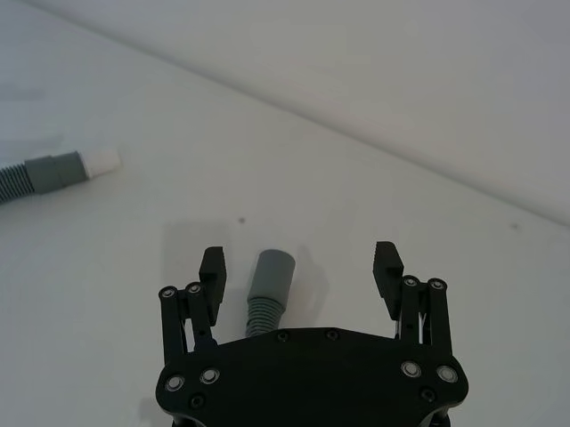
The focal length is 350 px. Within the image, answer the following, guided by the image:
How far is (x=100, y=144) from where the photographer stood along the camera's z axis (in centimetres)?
29.6

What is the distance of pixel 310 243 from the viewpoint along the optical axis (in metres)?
0.28

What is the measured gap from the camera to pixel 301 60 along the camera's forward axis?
0.36 meters

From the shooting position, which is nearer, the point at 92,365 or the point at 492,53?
the point at 92,365

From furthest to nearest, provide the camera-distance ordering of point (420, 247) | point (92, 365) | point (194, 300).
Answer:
point (420, 247) > point (92, 365) > point (194, 300)

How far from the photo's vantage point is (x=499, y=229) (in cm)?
32.4

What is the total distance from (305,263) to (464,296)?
0.13 m

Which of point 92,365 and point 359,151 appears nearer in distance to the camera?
point 92,365

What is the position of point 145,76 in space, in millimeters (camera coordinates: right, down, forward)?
(-147, -143, 361)

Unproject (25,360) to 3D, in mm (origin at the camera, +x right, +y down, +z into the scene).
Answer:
(-149, 84, 197)

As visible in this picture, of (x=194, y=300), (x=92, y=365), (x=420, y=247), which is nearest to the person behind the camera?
(x=194, y=300)

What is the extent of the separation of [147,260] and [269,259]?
0.280ft

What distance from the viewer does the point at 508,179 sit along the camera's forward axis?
36.5cm

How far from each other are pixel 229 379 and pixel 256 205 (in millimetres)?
194

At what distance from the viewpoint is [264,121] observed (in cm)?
35.2

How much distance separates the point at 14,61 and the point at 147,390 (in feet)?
1.11

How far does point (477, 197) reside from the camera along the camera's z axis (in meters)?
0.34

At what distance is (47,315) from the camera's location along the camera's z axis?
0.696ft

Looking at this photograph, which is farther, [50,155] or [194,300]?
[50,155]

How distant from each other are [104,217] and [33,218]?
1.85 inches

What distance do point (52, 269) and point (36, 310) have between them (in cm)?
2.7

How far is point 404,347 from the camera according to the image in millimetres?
109

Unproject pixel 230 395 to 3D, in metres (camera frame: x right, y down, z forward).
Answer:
(-0.016, 0.050, 0.096)
